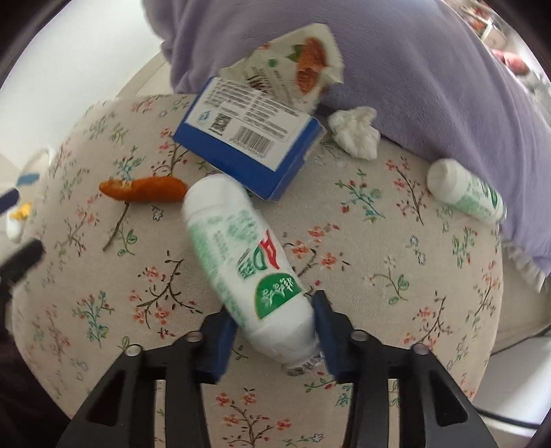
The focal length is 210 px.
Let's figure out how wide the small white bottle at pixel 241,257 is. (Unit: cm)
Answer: 3.7
